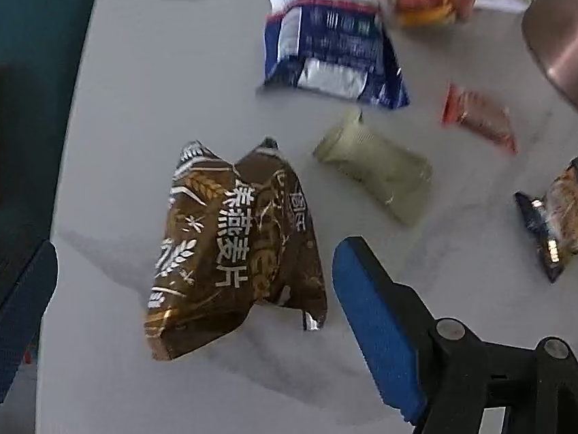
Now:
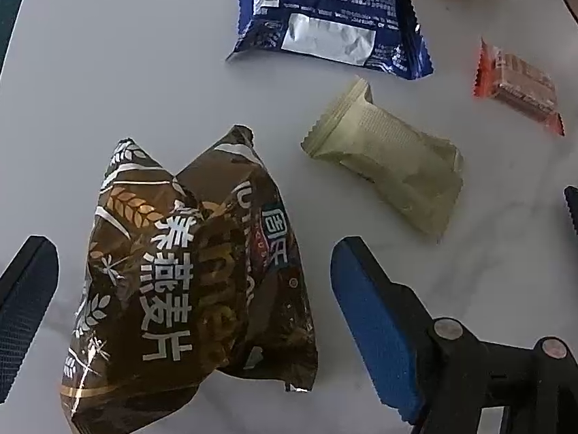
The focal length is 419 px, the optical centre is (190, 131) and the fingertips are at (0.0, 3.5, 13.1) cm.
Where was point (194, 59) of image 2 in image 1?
[228, 89]
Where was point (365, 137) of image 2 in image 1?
[358, 149]
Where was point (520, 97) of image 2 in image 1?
[479, 125]
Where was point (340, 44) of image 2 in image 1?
[341, 82]
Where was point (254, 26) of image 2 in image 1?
[278, 68]
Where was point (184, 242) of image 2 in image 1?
[248, 201]
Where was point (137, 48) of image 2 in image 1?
[187, 78]
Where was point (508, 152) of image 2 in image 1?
[468, 165]
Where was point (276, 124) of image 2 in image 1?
[293, 138]
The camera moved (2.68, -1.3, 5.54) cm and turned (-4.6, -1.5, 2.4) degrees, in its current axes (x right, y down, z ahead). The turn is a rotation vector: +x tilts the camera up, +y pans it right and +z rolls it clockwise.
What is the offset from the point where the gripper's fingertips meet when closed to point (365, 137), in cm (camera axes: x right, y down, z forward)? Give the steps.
Match in image 1: (358, 149)
Lens distortion: small
Without the rotation = (358, 149) rotated by (4.6, 1.5, -2.4) degrees = (371, 108)
Shift in y = 108 - 137 = -29 px
Pixels from centre = 108 - 131 = -23 px
Depth = (focal length · move down - pixels from centre · move ahead) / shift = (419 · (-1.3) - (-23) · 5.54) / (-29) = (-544.7 - (-127.42)) / (-29) = -417.28 / (-29) = 14.4 cm
Right of the camera ≈ 6.4 cm
Down from the camera ≈ 0.2 cm
From the fingertips = (right, down, depth) - fingertips = (6.4, 0.2, 14.4) - (0.0, 3.5, 13.1) = (6.4, -3.3, 1.3) cm
Between the fingers? no
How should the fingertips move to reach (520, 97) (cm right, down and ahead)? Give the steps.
Match in image 1: (479, 125)
Lens distortion: too large to triangulate
Depth by eye ≈ 15.7 cm
Right of the camera ≈ 16.1 cm
Down from the camera ≈ -1.6 cm
From the fingertips = (right, down, depth) - fingertips = (16.1, -1.6, 15.7) - (0.0, 3.5, 13.1) = (16.1, -5.1, 2.6) cm
Between the fingers? no
